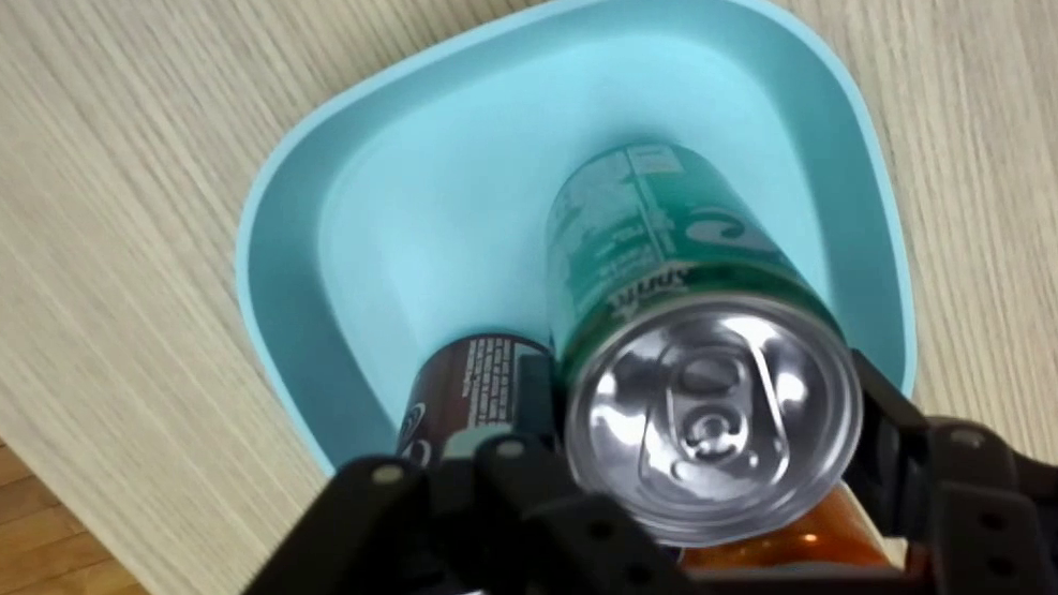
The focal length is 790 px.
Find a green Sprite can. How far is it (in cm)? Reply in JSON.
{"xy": [708, 378], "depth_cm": 14.2}
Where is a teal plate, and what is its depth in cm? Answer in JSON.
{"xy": [389, 261], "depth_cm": 24.4}
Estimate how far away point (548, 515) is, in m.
0.101
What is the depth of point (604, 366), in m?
0.140
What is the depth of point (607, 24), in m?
0.213
